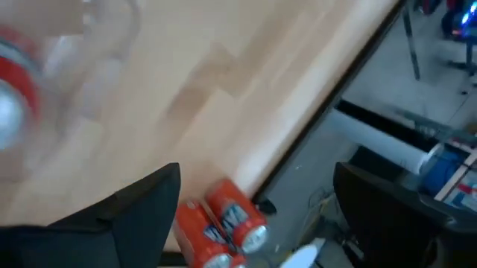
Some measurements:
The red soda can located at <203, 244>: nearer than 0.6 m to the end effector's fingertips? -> Yep.
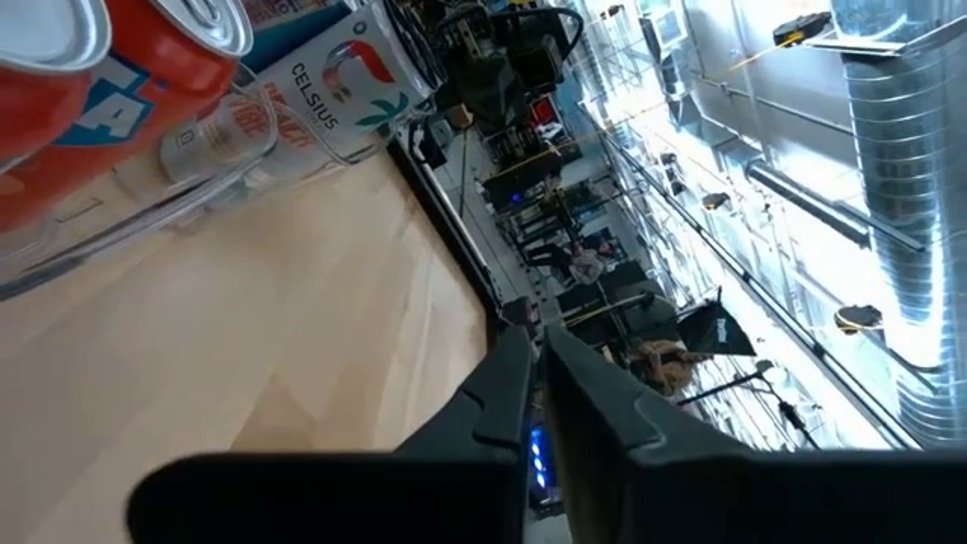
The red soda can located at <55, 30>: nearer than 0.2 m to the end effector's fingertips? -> Yep.
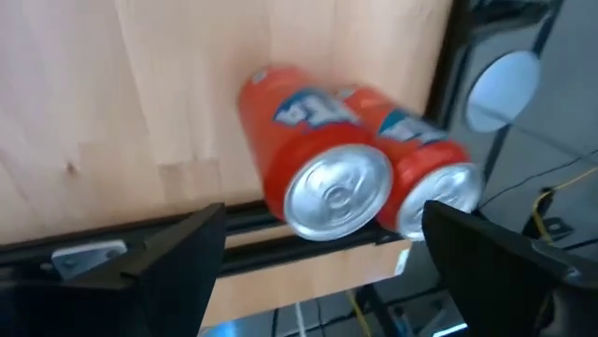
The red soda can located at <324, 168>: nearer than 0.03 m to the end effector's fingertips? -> Nope.
